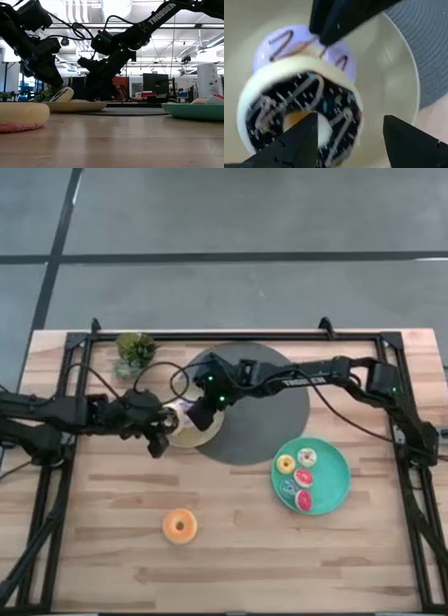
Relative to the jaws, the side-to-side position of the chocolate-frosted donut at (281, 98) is 41 mm left.
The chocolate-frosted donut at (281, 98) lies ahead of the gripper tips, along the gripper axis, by 16 mm.
